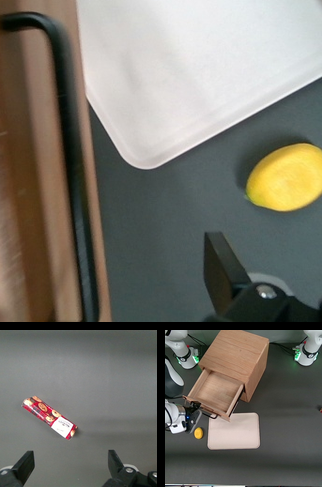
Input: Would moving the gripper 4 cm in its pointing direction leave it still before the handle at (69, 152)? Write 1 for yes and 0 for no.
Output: 0
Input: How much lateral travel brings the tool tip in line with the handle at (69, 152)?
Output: left by 1.2 cm
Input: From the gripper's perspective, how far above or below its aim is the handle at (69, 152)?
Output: up by 3.3 cm
